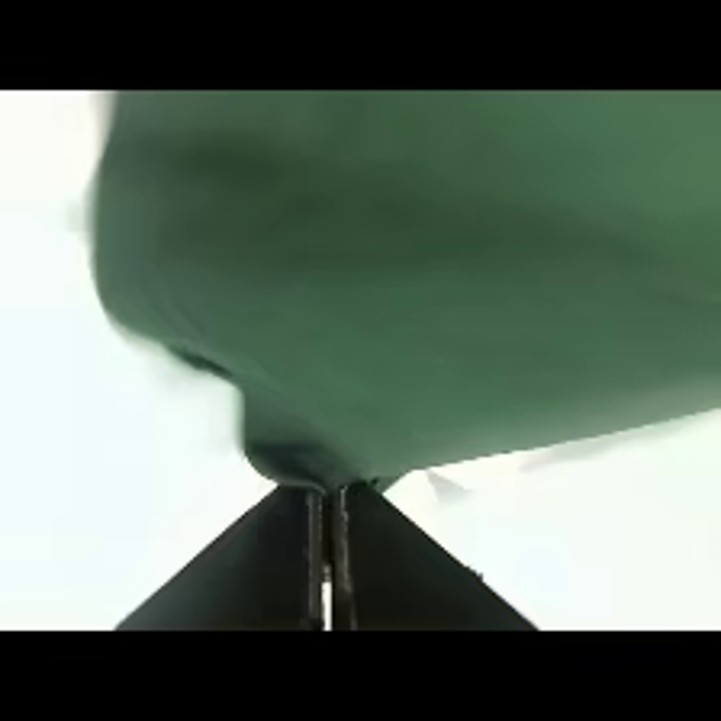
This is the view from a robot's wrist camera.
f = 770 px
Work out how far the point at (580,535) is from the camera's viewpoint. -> 399 mm
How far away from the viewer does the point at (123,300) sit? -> 227 mm
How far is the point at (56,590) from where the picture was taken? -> 263 mm
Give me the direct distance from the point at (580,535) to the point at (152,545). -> 231 mm
